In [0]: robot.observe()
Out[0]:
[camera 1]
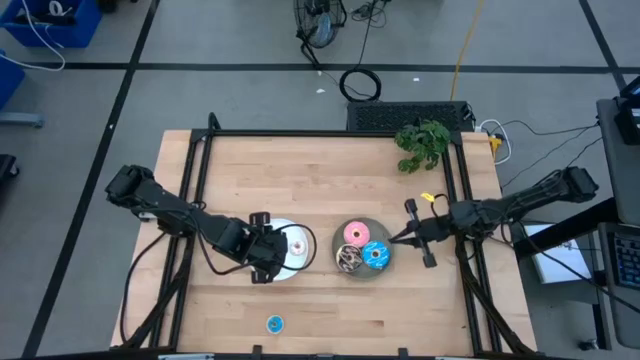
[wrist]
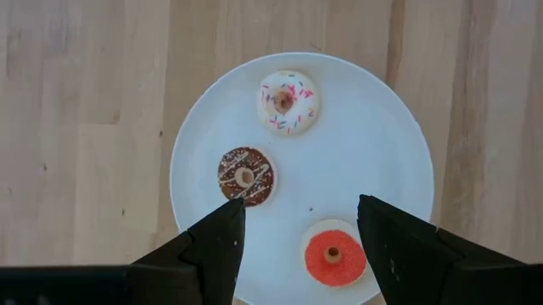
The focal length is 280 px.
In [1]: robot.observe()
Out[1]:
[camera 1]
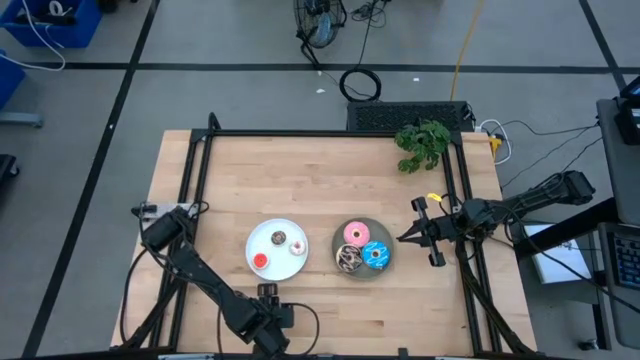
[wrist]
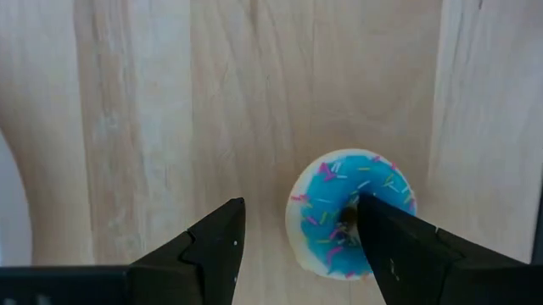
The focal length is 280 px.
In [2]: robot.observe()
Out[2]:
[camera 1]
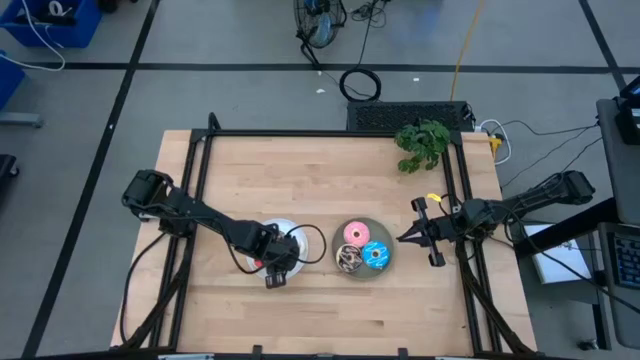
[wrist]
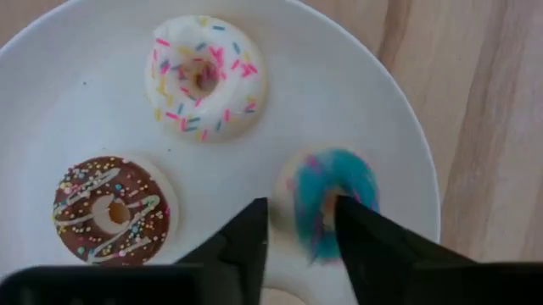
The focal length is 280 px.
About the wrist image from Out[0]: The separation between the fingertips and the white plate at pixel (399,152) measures 13 centimetres.
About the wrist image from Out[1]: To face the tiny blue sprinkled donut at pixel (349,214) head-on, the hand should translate 2 centimetres right and 0 centimetres down.
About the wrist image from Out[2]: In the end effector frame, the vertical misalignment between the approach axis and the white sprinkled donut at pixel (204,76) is 5 centimetres up.
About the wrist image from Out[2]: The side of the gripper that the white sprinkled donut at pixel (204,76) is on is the left.
